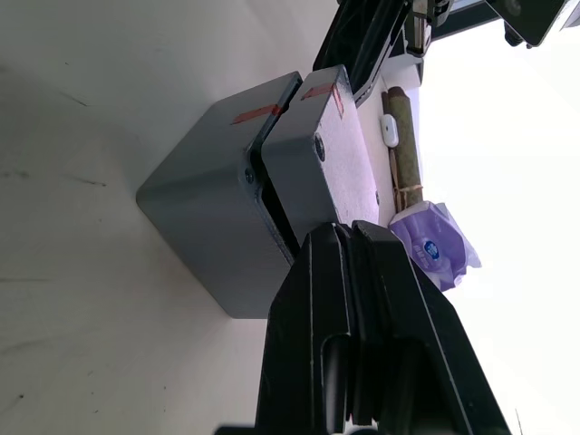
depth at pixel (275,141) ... 3.6 inches
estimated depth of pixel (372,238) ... 3.3 inches
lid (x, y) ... (326,144)
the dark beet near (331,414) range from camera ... dark beet not visible
